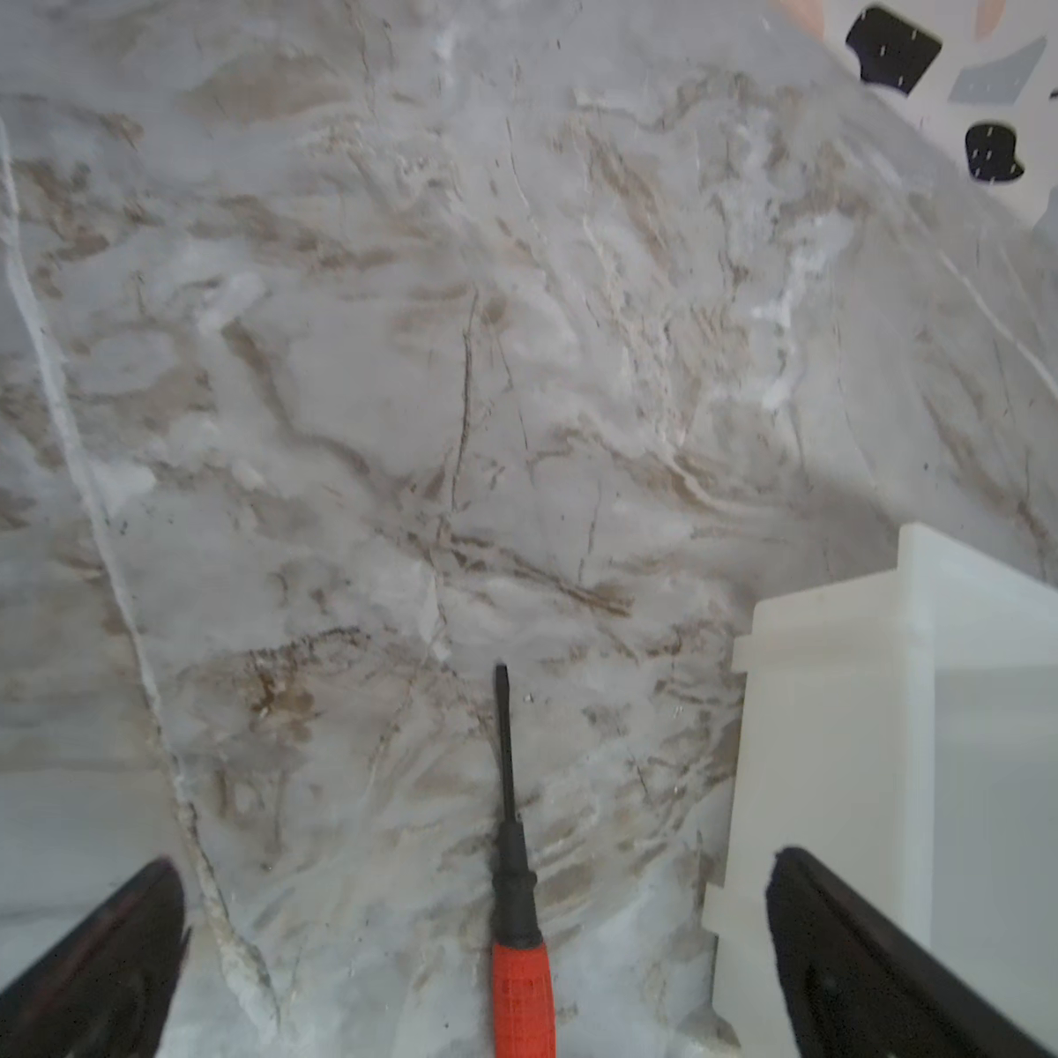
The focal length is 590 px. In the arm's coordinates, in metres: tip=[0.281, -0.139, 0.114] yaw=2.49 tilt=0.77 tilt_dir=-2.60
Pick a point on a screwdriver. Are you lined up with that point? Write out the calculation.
Screwdriver: at (522, 994)
Spot straight below the gripper: (365, 782)
Error right in the picture ≈ 0.047 m
Error up in the picture ≈ -0.057 m
Picture right, in the arm's axes = (cos(yaw), sin(yaw)) = (cos(2.49), sin(2.49)) = (-0.795, 0.606)
Picture up, in the arm's axes = (-sin(yaw), cos(yaw)) = (-0.606, -0.795)
Move = error right · picture right + error up · picture up = 0.047 · (-0.795, 0.606) + (-0.057) · (-0.606, -0.795) = (-0.003, 0.074) m
New position = tip + move = (0.281, -0.139) + (-0.003, 0.074) = (0.278, -0.065) m
Distance to move = √((-0.003)² + 0.074²) = 0.074 m
Lined up (within 0.02 m)? 0.074 ≥ 0.02, so no
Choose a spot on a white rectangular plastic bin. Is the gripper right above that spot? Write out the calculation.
White rectangular plastic bin: at (957, 736)
Spot straight below the gripper: (365, 782)
Error right in the picture ≈ 0.252 m
Error up in the picture ≈ 0.009 m
Picture right, in the arm's axes = (cos(yaw), sin(yaw)) = (cos(2.49), sin(2.49)) = (-0.795, 0.606)
Picture up, in the arm's axes = (-sin(yaw), cos(yaw)) = (-0.606, -0.795)
Move = error right · picture right + error up · picture up = 0.252 · (-0.795, 0.606) + 0.009 · (-0.606, -0.795) = (-0.206, 0.146) m
New position = tip + move = (0.281, -0.139) + (-0.206, 0.146) = (0.075, 0.007) m
Distance to move = √((-0.206)² + 0.146²) = 0.252 m
Lined up (within 0.02 m)? 0.252 ≥ 0.02, so no
